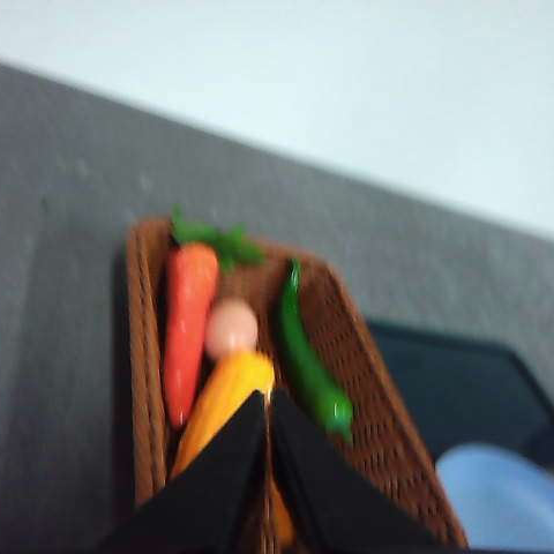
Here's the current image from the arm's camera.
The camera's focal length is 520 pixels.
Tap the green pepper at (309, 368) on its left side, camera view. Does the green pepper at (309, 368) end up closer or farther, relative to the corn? Farther
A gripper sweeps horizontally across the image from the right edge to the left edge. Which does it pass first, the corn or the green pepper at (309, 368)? The green pepper
